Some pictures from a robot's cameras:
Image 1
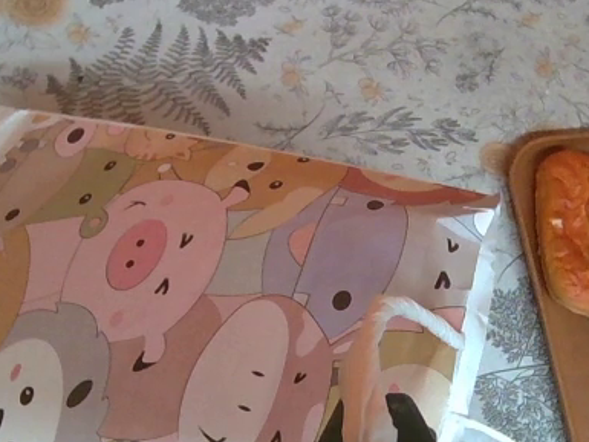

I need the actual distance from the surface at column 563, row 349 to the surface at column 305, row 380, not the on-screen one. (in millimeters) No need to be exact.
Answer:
262
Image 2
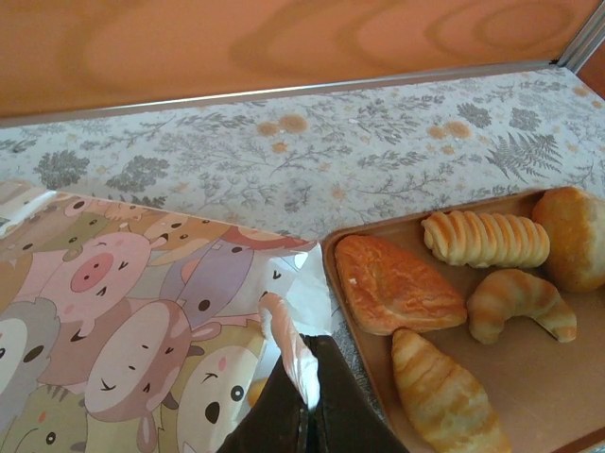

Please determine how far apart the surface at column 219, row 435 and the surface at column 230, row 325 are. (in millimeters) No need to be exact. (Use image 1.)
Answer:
31
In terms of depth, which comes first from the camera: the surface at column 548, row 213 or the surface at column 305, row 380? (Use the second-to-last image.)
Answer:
surface at column 305, row 380
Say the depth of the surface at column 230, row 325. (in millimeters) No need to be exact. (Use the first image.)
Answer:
177
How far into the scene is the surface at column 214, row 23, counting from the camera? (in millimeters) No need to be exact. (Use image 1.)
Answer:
446
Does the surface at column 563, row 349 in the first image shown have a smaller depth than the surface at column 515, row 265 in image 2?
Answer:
Yes
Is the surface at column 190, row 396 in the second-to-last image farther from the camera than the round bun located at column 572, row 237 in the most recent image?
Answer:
No
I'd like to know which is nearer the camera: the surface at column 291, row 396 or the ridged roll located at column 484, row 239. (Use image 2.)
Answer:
surface at column 291, row 396
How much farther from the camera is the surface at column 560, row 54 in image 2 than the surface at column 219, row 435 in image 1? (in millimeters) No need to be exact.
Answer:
608
